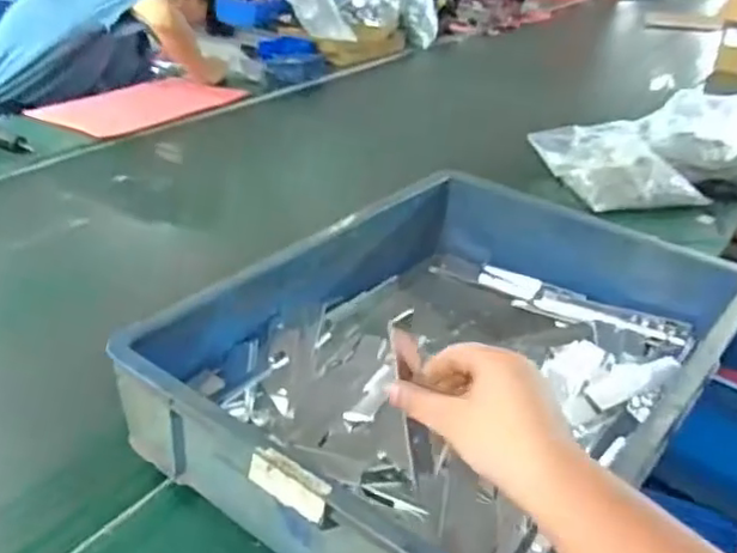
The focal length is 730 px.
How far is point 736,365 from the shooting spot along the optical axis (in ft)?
5.754

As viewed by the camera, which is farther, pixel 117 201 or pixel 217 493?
pixel 117 201

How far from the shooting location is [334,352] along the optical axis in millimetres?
794

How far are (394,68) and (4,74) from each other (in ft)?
4.071

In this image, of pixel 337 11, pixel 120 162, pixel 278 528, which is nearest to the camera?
pixel 278 528

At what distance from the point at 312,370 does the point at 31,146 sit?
98.1 cm

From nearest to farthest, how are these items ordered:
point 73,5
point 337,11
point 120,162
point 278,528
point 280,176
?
point 278,528
point 120,162
point 73,5
point 280,176
point 337,11

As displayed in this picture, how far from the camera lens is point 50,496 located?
650 mm

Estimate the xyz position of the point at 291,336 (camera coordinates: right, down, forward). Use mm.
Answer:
(-81, 63, 757)

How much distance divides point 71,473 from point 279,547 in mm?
233

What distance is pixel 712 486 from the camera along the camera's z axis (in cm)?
135.7

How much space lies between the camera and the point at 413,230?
99.6 cm

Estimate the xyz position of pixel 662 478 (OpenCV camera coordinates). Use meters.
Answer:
(0.543, 0.377, 1.407)

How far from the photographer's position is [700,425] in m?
1.345

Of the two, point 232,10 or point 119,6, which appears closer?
point 119,6

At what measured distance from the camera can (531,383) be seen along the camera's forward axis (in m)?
0.499

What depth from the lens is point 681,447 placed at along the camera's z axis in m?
1.380

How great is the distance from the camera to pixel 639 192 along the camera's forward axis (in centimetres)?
141.4

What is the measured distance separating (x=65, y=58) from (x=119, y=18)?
18.4 centimetres

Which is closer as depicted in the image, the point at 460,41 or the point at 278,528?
the point at 278,528

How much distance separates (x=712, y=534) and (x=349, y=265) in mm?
935

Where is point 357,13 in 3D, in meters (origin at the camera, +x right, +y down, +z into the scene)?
(-0.044, -0.876, 2.509)

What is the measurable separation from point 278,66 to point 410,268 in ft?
4.113
